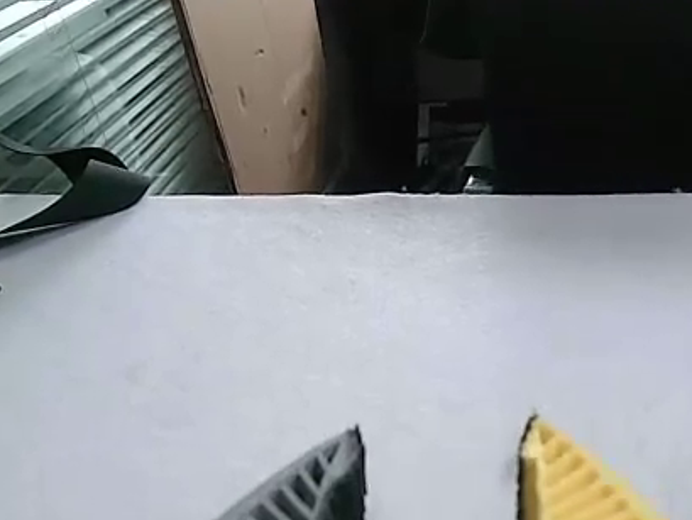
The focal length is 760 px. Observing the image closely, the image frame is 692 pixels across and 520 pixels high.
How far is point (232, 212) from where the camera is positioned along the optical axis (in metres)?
0.484

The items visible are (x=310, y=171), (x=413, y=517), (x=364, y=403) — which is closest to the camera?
(x=413, y=517)

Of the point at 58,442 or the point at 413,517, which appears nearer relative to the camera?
the point at 413,517

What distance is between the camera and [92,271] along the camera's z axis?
447 millimetres

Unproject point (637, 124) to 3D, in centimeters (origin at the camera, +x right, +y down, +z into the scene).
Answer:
(20.7, -9.6, 53.4)

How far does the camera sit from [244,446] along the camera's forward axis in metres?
0.317

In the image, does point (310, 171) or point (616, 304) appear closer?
point (616, 304)

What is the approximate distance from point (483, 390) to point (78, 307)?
0.740 feet

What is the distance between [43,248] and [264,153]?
66.0 centimetres

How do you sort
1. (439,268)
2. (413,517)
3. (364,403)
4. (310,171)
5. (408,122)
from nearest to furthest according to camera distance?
(413,517), (364,403), (439,268), (310,171), (408,122)

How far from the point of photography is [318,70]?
1314mm

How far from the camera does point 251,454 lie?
0.312 m

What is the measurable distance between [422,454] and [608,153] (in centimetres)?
34.7

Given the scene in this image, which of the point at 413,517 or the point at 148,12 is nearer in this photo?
the point at 413,517

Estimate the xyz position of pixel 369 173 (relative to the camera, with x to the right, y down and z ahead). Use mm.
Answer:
(49, -176, 1570)

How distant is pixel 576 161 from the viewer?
22.63 inches

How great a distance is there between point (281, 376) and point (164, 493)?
0.074 m

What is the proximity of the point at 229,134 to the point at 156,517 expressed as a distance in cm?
77.9

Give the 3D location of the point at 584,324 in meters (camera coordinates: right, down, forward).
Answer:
(0.111, 0.030, 0.346)

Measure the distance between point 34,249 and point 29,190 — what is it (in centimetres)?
9.9

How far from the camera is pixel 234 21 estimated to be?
104.2cm

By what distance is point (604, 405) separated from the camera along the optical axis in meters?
0.302

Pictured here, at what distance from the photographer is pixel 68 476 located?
0.318 m
